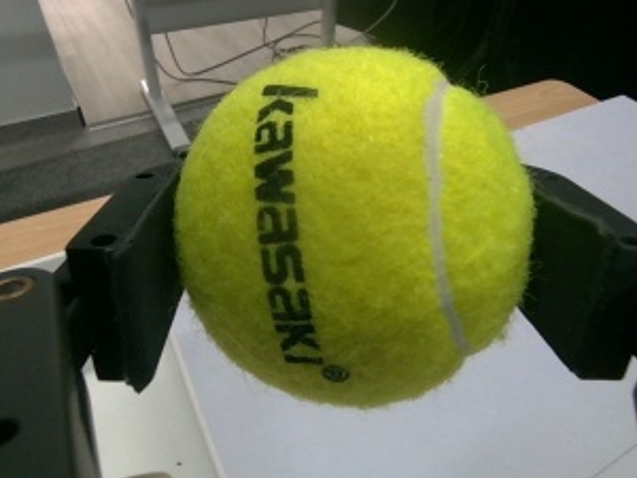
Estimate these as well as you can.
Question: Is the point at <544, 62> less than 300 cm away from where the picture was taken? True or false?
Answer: true

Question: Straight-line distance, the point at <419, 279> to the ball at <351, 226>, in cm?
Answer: 1.4 cm

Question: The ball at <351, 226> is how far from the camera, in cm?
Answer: 7.1 cm

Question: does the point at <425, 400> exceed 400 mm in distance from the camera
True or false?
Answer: false

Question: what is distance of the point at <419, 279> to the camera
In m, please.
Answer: 0.072 m

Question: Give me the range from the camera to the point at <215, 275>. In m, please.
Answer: 0.081 m

